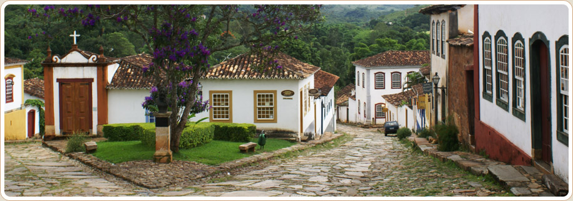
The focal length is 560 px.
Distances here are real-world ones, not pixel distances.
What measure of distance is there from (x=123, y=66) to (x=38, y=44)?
20767 millimetres

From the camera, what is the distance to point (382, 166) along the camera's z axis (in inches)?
523

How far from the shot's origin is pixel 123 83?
64.7 ft

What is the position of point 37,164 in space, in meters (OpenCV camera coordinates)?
(-5.49, 1.41, 12.35)

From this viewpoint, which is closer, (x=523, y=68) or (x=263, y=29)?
(x=523, y=68)

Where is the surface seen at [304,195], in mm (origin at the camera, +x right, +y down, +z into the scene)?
(288, 1494, 8898)

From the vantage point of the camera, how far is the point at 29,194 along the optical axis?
8.91 m

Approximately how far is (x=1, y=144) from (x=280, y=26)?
642 centimetres

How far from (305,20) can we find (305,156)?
188 inches

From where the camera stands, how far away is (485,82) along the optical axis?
12.5 metres

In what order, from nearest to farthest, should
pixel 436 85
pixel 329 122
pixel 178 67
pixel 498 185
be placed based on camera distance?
pixel 498 185, pixel 178 67, pixel 436 85, pixel 329 122

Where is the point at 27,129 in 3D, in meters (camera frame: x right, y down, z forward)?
(-13.06, 1.44, 28.33)

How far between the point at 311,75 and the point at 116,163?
12497mm

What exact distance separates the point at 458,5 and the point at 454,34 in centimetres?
92

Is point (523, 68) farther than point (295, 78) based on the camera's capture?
No

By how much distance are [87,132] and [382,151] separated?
32.5ft

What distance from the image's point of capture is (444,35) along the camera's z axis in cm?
1789

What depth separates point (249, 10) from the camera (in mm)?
13820

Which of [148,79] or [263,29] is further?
[148,79]

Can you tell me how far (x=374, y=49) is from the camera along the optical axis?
58031 millimetres

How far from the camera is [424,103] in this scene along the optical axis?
2206cm

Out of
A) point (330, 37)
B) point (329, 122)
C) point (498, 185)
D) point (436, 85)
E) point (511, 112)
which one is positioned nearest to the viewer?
point (498, 185)

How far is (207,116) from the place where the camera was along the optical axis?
20984 millimetres
